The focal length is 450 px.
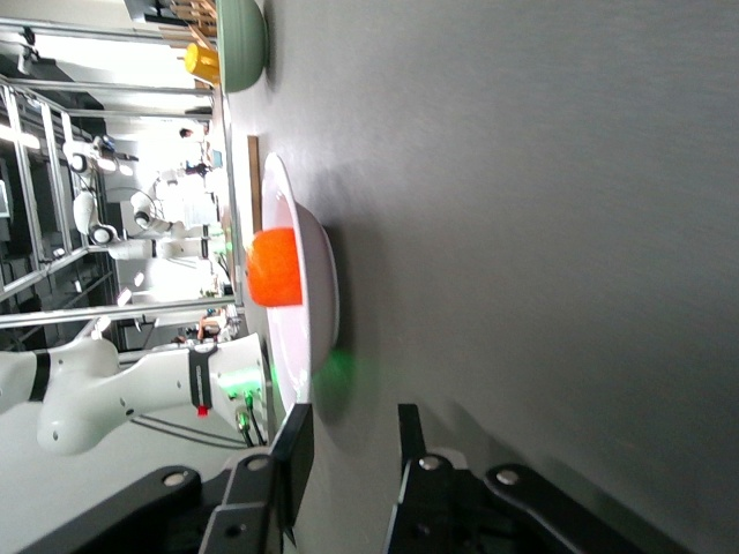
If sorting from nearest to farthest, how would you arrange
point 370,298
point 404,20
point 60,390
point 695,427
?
point 695,427
point 404,20
point 370,298
point 60,390

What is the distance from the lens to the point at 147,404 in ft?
2.728

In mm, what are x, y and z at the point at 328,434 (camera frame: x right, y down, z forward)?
(-40, 139, 397)

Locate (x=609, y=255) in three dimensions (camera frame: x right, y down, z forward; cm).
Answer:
(5.5, -0.5, 10.4)

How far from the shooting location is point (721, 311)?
0.081 meters

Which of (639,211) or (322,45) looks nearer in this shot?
(639,211)

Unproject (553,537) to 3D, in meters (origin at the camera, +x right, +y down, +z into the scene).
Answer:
(0.036, 0.052, 0.089)

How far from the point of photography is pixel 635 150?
95mm

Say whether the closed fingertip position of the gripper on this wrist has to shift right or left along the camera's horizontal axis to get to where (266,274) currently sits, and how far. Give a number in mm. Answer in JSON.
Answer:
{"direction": "left", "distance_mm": 69}

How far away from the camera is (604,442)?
0.109m

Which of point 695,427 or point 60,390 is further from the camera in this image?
point 60,390

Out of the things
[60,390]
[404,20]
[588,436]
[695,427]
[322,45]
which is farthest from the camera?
[60,390]

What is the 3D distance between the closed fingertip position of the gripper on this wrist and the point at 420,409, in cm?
5.6

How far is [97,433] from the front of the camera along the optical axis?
2.610 ft

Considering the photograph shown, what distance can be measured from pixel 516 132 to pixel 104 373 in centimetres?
93.4

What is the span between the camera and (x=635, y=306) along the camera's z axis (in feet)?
0.322

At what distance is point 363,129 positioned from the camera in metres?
0.252

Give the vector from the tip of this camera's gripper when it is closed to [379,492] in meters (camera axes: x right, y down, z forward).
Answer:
(0.015, 0.073, 0.113)

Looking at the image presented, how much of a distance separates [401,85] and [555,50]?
0.318 ft

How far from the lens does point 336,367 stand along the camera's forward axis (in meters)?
0.354

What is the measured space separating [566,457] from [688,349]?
50 millimetres

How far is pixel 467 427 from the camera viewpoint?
17.0 centimetres

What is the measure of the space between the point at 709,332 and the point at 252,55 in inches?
23.15

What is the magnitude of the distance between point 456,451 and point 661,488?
0.090 m

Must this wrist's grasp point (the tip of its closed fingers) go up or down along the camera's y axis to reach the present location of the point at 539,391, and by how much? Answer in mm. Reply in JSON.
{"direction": "up", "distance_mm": 27}

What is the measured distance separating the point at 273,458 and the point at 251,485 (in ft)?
0.043
